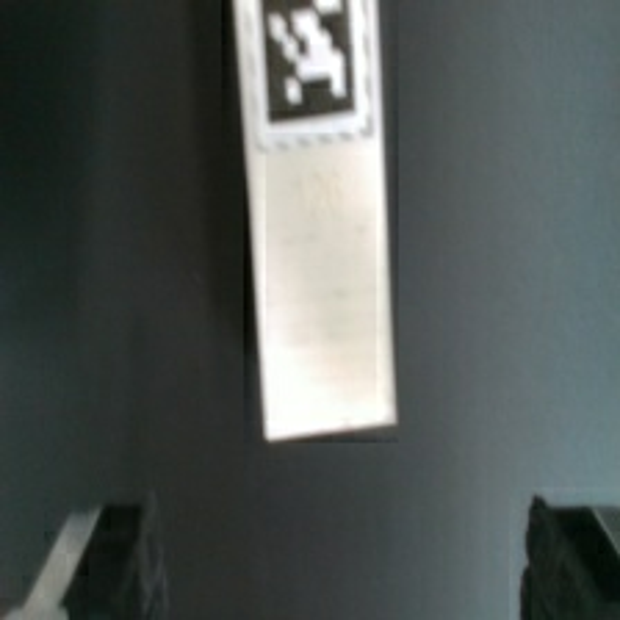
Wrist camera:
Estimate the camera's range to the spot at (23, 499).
13.2cm
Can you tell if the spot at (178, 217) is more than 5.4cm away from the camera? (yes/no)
Yes
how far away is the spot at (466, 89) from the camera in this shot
12.7cm
